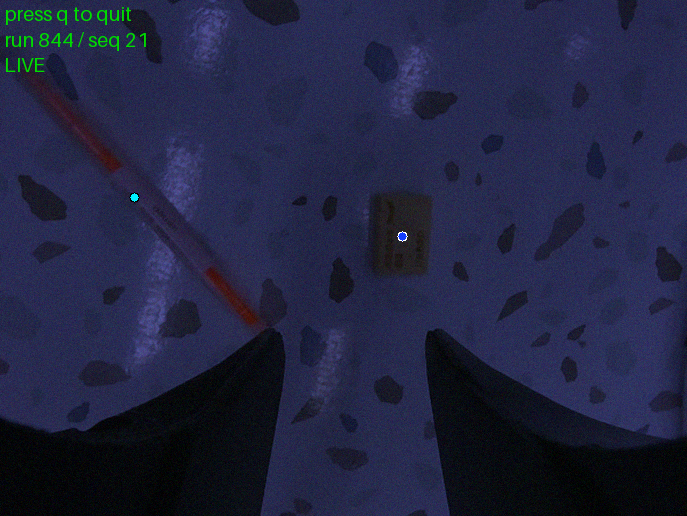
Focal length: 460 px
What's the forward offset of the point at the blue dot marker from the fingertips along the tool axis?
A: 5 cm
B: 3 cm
A

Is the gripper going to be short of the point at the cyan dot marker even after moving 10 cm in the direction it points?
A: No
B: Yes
A

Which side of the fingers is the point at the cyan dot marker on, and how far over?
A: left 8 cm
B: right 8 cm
A

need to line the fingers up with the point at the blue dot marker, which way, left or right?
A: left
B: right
B

